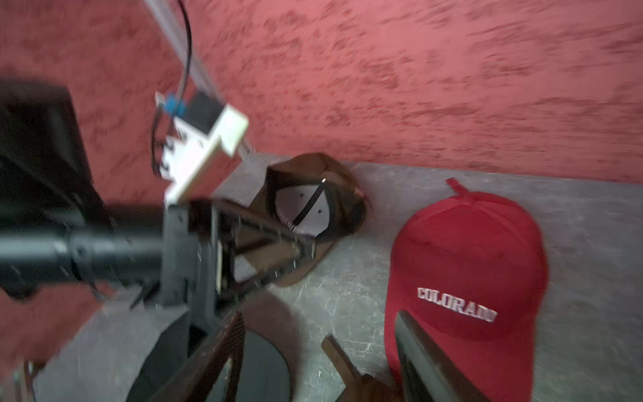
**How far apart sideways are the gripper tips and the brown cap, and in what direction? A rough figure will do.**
About 22 millimetres left.

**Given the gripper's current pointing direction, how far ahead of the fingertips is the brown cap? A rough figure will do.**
409 millimetres ahead.

